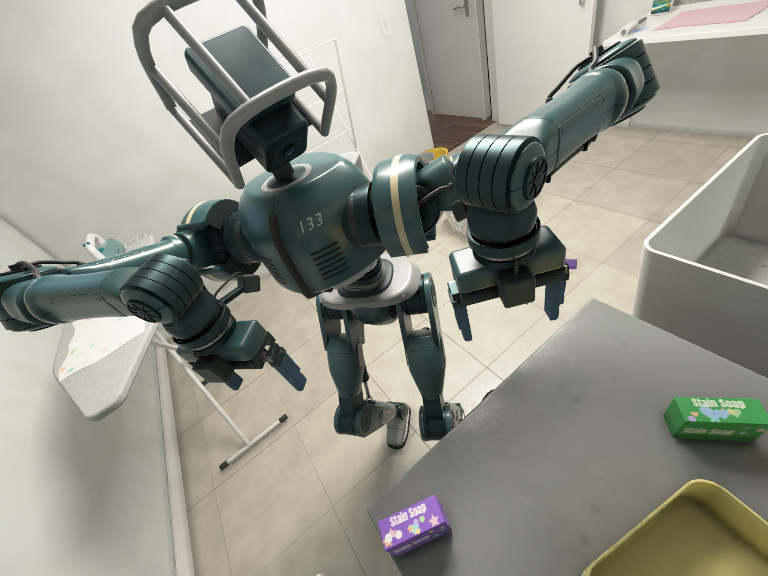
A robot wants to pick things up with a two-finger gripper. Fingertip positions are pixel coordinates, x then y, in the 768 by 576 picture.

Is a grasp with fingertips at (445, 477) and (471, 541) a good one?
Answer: No

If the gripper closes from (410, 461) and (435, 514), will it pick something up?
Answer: No

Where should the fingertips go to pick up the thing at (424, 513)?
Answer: [[409, 504], [423, 550]]

